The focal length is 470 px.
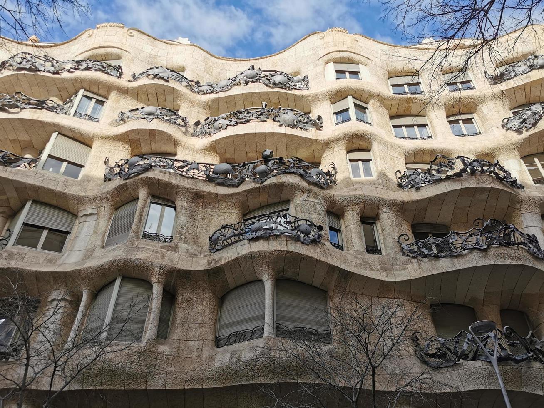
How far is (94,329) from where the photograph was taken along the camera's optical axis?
1102 cm

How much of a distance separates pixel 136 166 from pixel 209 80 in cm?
804

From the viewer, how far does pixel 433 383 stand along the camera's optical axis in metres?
10.4

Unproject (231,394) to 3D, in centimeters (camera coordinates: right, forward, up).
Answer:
(-90, 1048, -424)

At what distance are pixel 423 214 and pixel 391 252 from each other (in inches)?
88.5

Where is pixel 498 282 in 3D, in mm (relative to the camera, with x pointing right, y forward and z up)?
(6123, 12703, -2133)

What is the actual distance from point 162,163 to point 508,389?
11.2 metres

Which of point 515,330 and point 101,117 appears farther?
point 101,117

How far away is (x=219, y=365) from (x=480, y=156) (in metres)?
11.9

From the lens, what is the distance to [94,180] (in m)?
15.3

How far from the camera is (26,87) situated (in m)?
18.3

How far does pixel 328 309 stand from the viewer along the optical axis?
12258 mm

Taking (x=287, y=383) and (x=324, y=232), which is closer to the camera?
(x=287, y=383)

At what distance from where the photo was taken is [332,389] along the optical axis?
1004 cm

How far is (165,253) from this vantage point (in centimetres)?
1261

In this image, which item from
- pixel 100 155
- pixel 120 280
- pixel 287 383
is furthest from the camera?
pixel 100 155

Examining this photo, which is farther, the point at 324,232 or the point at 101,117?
the point at 101,117

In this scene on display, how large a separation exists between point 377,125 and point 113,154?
9.74 metres

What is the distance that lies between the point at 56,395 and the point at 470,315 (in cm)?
1047

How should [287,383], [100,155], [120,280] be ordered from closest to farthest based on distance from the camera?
[287,383] < [120,280] < [100,155]

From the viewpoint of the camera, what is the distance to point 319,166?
1723 centimetres

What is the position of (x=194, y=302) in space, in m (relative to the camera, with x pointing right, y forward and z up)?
(-2.03, 12.31, -2.59)

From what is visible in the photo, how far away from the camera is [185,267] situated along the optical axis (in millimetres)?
12516
